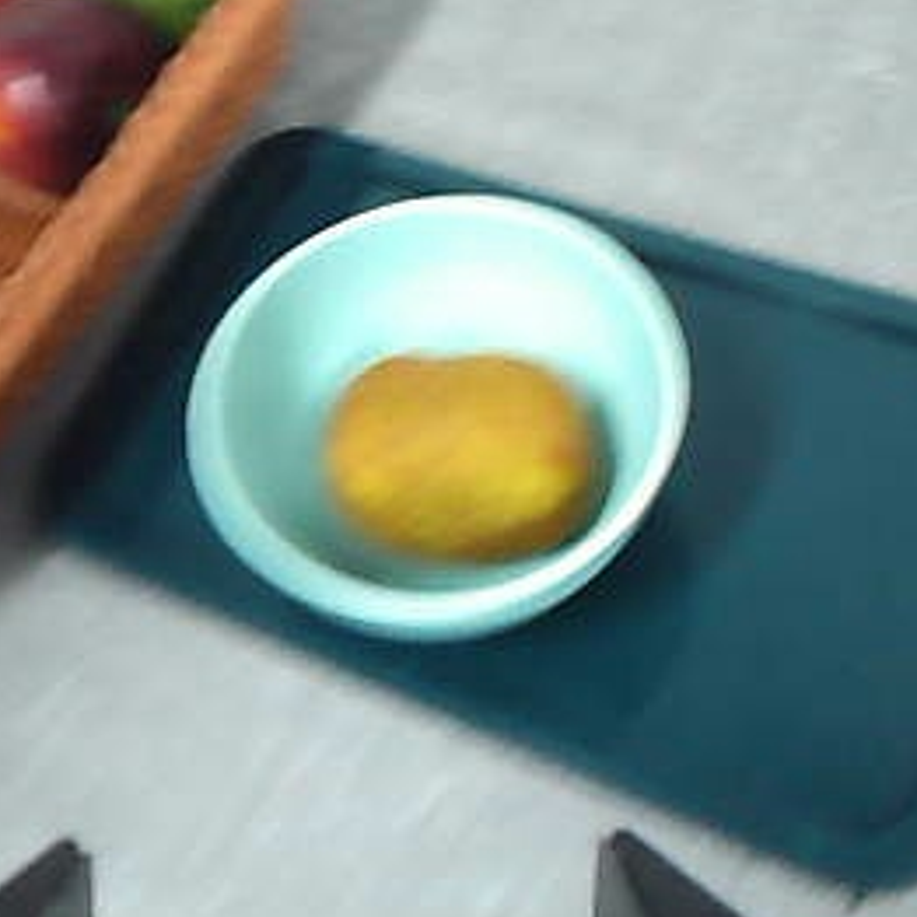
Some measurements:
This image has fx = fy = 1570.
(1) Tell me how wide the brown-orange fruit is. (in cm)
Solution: 7.2
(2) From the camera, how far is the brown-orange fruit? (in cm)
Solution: 39.6
